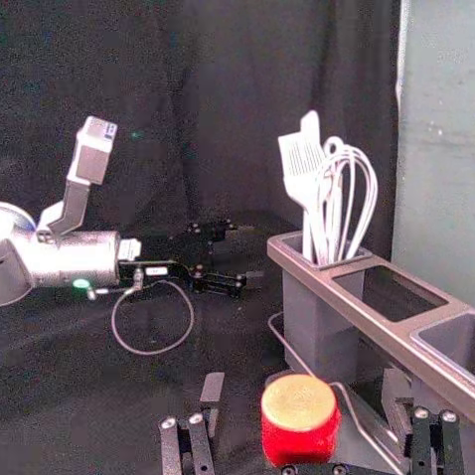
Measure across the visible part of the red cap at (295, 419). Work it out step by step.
True span ≈ 2.7 cm
Edges: (262, 420), (340, 418)
Span in pixels = √((340 - 262)² + (420 - 418)²) = 78 px
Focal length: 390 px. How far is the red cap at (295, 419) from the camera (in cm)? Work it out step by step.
Distance = focal length · true span / span in pixels = 390 · 2.7 / 78 = 13.5 cm
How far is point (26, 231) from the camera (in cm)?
37.9
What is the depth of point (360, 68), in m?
0.85
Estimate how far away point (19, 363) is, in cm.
43.5
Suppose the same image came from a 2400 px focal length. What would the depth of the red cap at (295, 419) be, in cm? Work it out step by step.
Distance = focal length · true span / span in pixels = 2400 · 2.7 / 78 = 83.1 cm
